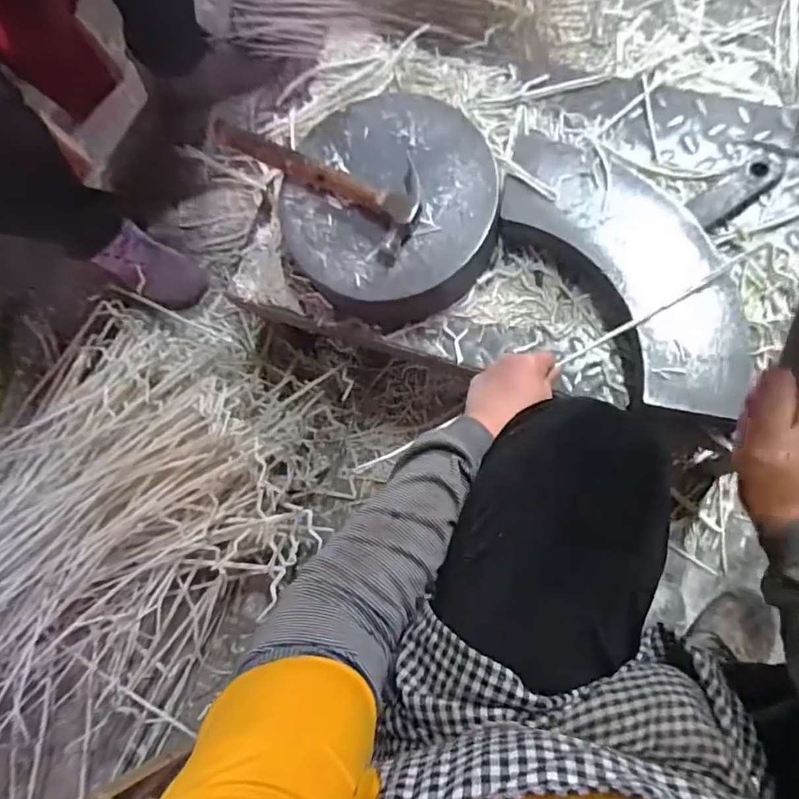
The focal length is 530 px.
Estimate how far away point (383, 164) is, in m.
0.600
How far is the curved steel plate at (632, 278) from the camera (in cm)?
59.9
